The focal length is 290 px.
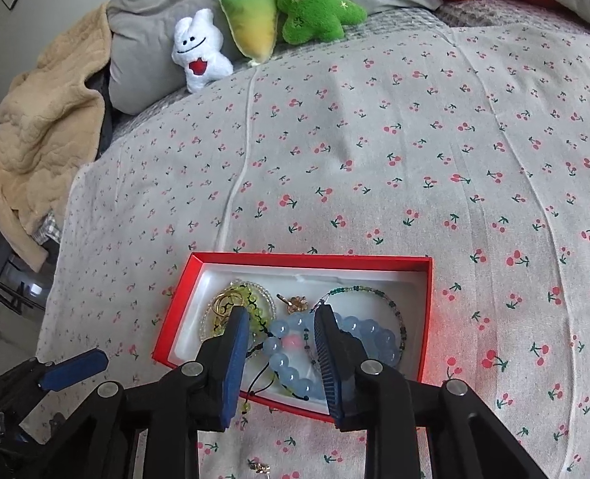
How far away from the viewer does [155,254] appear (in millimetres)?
320

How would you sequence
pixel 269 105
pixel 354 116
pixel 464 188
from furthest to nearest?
pixel 269 105, pixel 354 116, pixel 464 188

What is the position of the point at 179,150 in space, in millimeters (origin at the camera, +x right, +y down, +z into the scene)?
(-174, -136, 396)

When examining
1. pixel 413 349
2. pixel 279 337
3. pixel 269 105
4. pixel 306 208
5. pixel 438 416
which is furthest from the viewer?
pixel 269 105

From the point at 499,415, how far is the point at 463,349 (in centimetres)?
5.3

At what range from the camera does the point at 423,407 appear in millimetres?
65

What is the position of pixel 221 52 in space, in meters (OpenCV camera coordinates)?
(-0.155, -0.410, 0.512)

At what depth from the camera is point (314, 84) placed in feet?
1.06

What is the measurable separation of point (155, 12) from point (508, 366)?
950 millimetres

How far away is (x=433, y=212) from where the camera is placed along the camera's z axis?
205 mm

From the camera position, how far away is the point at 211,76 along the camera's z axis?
20.14 inches

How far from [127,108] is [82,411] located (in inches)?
35.63

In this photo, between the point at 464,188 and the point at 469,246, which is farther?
the point at 464,188

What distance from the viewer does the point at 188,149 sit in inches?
15.35

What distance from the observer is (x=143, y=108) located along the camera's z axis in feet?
2.34

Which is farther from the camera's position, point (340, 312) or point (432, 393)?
point (340, 312)

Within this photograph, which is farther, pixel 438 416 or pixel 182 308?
pixel 182 308

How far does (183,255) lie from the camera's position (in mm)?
295

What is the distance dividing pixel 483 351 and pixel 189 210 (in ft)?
1.08

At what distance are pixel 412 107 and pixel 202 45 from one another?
1.508 ft

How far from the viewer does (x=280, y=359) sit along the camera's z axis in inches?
6.25

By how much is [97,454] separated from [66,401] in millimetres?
402

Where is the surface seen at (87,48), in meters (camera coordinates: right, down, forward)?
(-0.703, -0.664, 0.616)
